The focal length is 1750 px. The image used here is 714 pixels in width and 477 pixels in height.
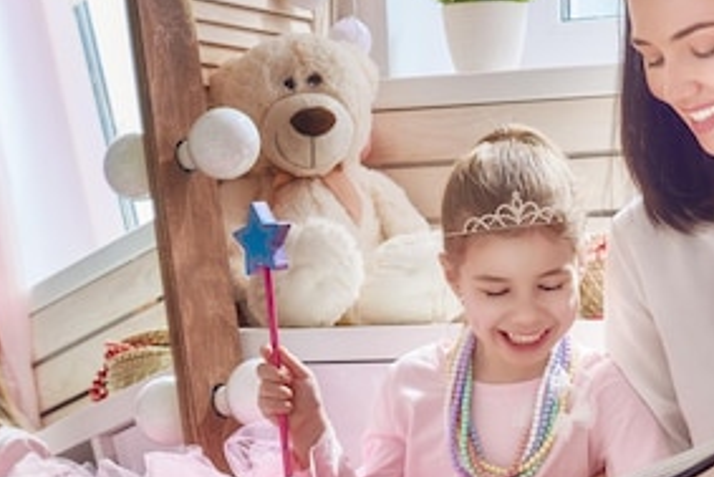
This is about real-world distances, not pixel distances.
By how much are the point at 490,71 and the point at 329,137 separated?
280 mm

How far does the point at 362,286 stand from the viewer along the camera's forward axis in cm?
207

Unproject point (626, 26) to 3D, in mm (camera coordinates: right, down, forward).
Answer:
(249, -195, 1620)

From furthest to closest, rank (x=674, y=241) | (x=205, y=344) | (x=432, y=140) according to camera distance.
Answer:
(x=432, y=140), (x=205, y=344), (x=674, y=241)

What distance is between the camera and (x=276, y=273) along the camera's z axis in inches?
79.3

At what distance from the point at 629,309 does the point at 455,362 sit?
18cm

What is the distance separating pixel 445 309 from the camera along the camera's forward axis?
81.0 inches

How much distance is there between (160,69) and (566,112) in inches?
22.5

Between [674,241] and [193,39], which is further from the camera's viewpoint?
[193,39]

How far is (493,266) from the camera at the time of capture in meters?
1.63

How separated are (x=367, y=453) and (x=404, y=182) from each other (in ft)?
2.17

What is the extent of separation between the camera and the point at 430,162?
91.4 inches

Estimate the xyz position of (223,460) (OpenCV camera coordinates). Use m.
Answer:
(-0.15, 0.24, 1.91)

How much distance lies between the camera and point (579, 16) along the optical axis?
2702mm

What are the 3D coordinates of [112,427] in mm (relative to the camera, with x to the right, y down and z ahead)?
(-250, 193, 1791)

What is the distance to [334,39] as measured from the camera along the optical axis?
230 centimetres

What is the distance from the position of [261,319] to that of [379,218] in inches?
10.6

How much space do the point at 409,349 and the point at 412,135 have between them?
1.42 feet

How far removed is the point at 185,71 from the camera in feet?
6.44

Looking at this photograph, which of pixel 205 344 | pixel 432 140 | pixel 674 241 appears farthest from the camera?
pixel 432 140

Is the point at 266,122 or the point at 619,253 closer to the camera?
the point at 619,253

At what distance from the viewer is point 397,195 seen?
225 centimetres

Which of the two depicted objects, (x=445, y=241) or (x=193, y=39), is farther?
(x=193, y=39)
